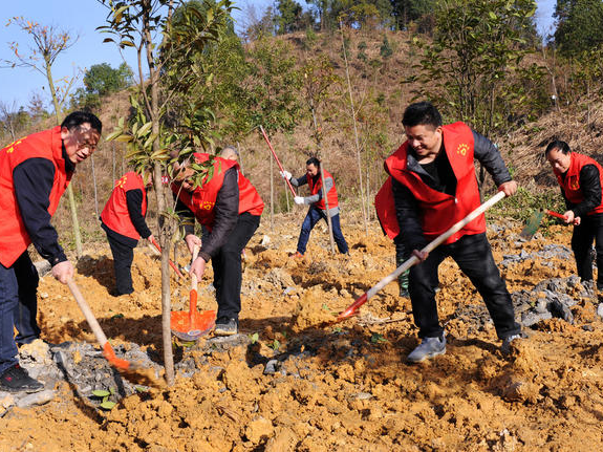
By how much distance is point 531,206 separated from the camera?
12.1 m

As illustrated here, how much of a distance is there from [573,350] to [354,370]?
1591 mm

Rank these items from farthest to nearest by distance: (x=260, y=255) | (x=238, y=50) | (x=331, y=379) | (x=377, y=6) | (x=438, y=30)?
(x=377, y=6)
(x=238, y=50)
(x=260, y=255)
(x=438, y=30)
(x=331, y=379)

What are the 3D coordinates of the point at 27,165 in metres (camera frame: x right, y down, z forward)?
(-1.70, -0.38, 3.02)

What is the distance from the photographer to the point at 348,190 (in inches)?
799

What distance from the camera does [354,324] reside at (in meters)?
4.48

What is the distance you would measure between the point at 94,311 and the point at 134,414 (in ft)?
9.72

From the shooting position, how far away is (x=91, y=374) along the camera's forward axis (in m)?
3.39

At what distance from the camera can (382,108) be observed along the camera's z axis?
11860mm

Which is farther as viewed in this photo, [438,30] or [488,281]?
[438,30]

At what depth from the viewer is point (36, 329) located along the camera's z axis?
385 centimetres

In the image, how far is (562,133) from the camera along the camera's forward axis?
1687 centimetres

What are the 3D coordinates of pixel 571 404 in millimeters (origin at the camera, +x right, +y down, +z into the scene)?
(1481, 980, 2698)

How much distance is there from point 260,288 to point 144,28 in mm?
4108

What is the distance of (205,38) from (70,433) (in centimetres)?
249

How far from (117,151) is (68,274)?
2509 cm

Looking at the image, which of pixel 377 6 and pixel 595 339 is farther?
pixel 377 6

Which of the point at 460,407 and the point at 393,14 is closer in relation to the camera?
the point at 460,407

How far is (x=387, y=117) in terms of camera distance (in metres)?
15.0

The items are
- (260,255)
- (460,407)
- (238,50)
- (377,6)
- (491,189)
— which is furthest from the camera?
(377,6)

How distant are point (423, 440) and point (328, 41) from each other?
44556 mm

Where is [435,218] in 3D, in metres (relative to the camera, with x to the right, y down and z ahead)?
(0.93, -0.05, 3.40)

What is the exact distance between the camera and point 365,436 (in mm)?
2639
